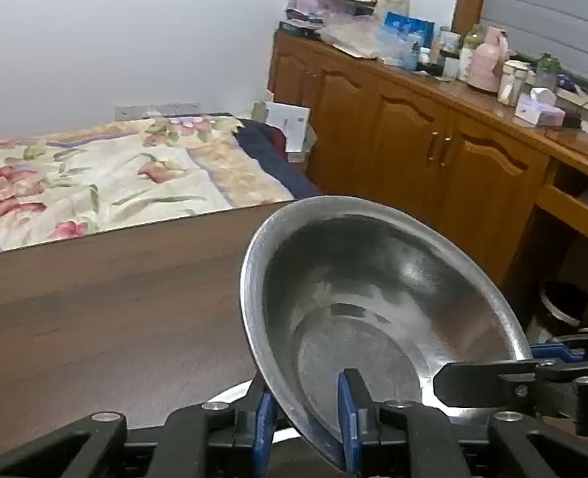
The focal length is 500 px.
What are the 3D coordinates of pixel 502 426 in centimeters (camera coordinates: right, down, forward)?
(4.2, 3.7, 8.9)

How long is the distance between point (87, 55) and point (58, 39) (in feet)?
0.507

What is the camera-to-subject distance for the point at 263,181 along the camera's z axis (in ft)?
4.101

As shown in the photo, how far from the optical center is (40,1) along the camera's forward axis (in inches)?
65.14

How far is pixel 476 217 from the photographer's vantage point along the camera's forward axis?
145.7 centimetres

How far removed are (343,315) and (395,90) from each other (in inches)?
63.32

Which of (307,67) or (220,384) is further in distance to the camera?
(307,67)

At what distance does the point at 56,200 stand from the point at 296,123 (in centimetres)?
130.7

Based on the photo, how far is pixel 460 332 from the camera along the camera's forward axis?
208 millimetres

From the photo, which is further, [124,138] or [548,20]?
[548,20]

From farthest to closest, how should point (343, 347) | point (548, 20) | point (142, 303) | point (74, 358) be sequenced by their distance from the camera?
point (548, 20) > point (142, 303) > point (74, 358) > point (343, 347)

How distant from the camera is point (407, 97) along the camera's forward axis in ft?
5.339

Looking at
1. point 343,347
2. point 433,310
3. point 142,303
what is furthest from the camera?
point 142,303

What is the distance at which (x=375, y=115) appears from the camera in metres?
1.785

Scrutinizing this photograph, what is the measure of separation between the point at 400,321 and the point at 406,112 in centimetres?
154.6

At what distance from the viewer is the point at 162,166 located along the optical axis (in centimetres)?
124.2

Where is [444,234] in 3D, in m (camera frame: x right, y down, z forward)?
(0.489, -0.016, 1.585)

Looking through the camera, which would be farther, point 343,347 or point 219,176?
point 219,176

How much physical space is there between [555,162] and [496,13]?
0.882 m

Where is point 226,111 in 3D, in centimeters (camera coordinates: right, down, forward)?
(-32.8, -62.1, 237.5)

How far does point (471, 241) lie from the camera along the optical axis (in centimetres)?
149.0

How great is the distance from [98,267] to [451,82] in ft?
5.217

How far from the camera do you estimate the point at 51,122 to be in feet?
6.345
